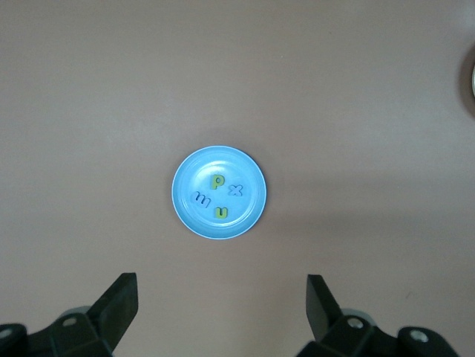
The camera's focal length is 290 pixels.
distance camera to the blue plate at (218, 187): 62.4cm
the blue plate at (218, 187) width across: 19.8cm
